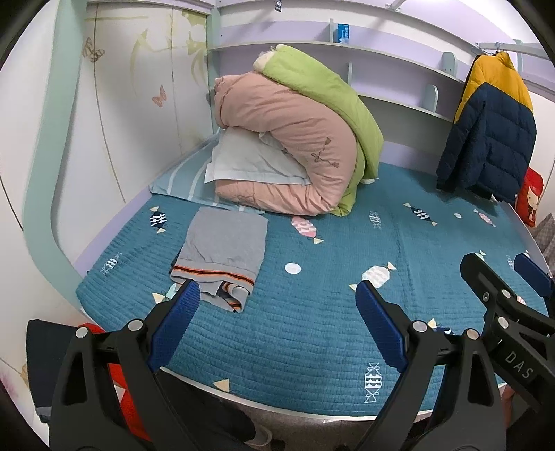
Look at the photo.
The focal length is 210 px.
> closer one? the teal quilted bed near (347, 312) / the pale pillow near (250, 160)
Looks like the teal quilted bed.
> nearer the camera? the surface at (305, 352) or the surface at (157, 184)
The surface at (305, 352), it seems.
> Can you tell how far the surface at (357, 169) is from the camera?
Close to 0.701 m.
> What's the distance to the surface at (227, 397) from the camera position?
Somewhere near 0.306 m.
